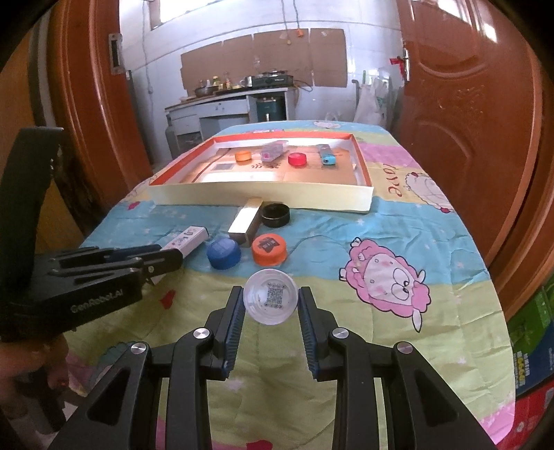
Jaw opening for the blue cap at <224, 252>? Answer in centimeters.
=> 2.9cm
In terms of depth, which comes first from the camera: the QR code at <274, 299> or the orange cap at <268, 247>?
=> the QR code
